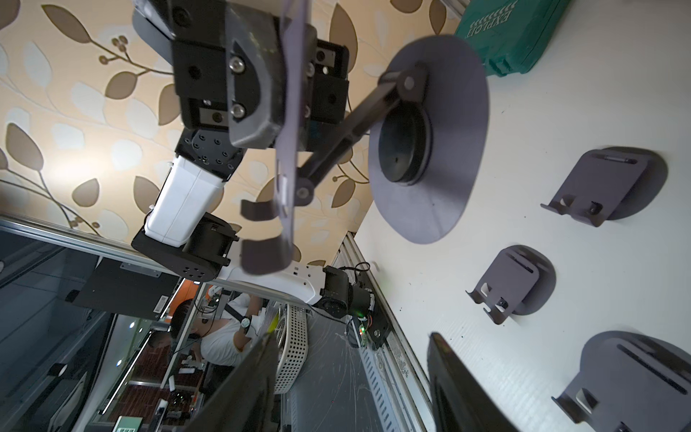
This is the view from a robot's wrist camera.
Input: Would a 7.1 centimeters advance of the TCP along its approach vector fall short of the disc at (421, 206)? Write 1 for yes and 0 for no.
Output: 0
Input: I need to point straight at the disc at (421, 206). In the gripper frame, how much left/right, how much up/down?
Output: You'd move 3.0 centimeters to the right and 4.3 centimeters up.
